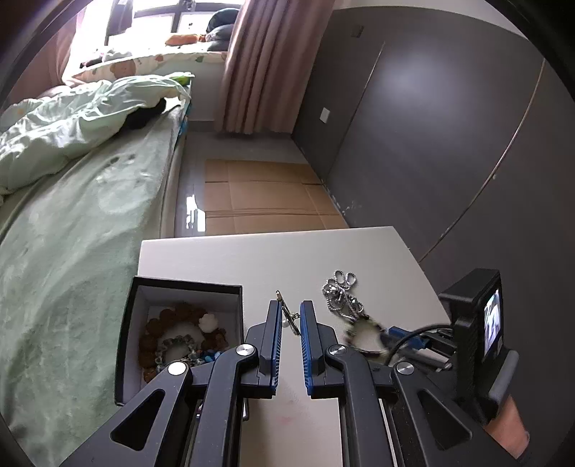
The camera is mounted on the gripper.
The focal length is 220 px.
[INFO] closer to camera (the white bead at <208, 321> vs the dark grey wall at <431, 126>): The white bead
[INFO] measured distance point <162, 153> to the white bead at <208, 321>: 46.0 cm
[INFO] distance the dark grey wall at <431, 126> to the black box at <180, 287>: 84.6 cm
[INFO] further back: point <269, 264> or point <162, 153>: Point <162, 153>
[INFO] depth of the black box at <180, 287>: 17.7 cm
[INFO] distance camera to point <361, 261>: 32.6 cm
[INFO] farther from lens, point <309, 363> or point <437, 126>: Point <437, 126>
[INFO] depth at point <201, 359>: 16.2 cm
